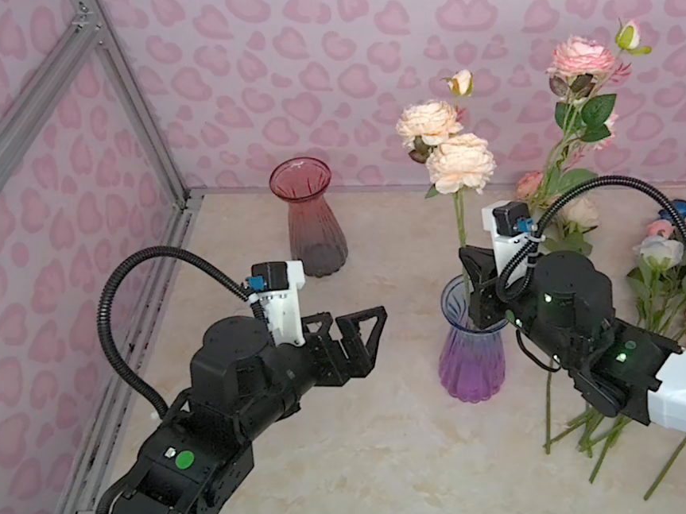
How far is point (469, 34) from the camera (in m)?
1.006
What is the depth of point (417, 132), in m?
0.668
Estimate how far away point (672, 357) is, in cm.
55.6
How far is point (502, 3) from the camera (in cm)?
97.0
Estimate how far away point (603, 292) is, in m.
0.548
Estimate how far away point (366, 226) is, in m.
1.184
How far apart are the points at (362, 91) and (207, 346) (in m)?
0.683
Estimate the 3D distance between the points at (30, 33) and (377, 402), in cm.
73.4
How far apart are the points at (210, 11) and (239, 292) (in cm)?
58.7
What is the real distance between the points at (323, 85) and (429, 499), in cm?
71.8
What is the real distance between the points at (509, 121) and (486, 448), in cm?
60.3
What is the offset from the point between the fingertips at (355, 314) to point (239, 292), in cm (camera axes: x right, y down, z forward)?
-10.4, -3.7, -11.1
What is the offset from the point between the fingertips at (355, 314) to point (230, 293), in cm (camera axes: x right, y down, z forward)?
-11.1, -3.7, -11.7
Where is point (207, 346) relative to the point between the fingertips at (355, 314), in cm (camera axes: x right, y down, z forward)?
-10.3, 0.2, -20.0
